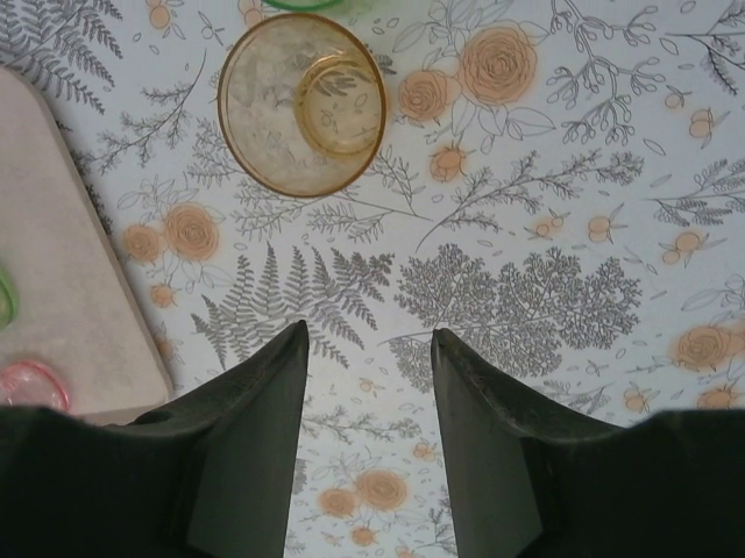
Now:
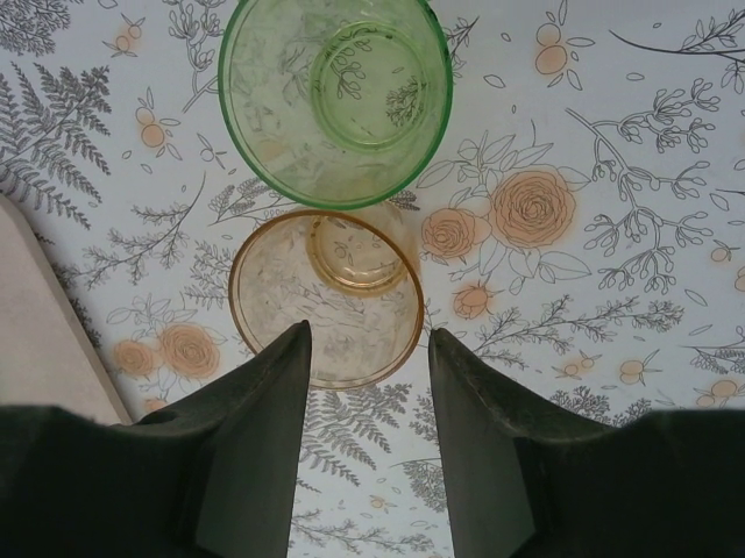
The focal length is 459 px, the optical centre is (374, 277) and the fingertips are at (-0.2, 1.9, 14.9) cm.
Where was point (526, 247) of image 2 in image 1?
[494, 104]
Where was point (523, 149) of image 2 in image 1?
[487, 6]
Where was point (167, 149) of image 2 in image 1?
[172, 29]
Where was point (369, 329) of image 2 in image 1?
[354, 198]
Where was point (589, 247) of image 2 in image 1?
[552, 100]
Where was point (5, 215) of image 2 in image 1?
[34, 102]
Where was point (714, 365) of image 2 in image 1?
[676, 217]
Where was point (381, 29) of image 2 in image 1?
out of view
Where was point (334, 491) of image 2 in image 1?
[325, 374]
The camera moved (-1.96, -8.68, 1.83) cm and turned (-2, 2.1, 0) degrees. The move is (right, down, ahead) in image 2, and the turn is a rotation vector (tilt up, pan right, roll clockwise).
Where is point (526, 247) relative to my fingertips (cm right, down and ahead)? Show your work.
Match in image 1: (494, 104)
Lens distortion: small
With the camera's turn undone = (494, 104) rotated by (2, -2.1, 0) degrees = (478, 87)
Shift in y = 87 - 247 = -160 px
Pixels from centre = 87 - 277 = -190 px
Depth = (focal length * move down - pixels from centre * move ahead) / shift = (459 * (-8.68) - (-190) * 1.83) / (-160) = (-3984.12 - (-347.7)) / (-160) = -3636.42 / (-160) = 22.7 cm
Right of the camera = (x - centre x) * depth / focal length = (526 - 374) * 22.7 / 459 = 7.5 cm
Down from the camera = (y - centre y) * depth / focal length = (247 - 277) * 22.7 / 459 = -1.5 cm
From the fingertips = (right, down, depth) - fingertips = (7.5, -1.5, 22.7) - (-0.2, 1.9, 14.9) = (7.7, -3.4, 7.8) cm
Between the fingers? no
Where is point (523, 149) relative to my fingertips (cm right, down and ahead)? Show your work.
Match in image 1: (487, 6)
Lens distortion: small
With the camera's turn undone = (487, 6) rotated by (2, -2.1, 0) degrees = (472, -14)
Shift in y = -14 - 149 = -163 px
Pixels from centre = -14 - 277 = -291 px
Depth = (focal length * move down - pixels from centre * move ahead) / shift = (459 * (-8.68) - (-291) * 1.83) / (-163) = (-3984.12 - (-532.53)) / (-163) = -3451.59 / (-163) = 21.2 cm
Right of the camera = (x - centre x) * depth / focal length = (523 - 374) * 21.2 / 459 = 6.9 cm
Down from the camera = (y - centre y) * depth / focal length = (149 - 277) * 21.2 / 459 = -5.9 cm
From the fingertips = (right, down, depth) - fingertips = (6.9, -5.9, 21.2) - (-0.2, 1.9, 14.9) = (7.1, -7.8, 6.3) cm
Between the fingers? no
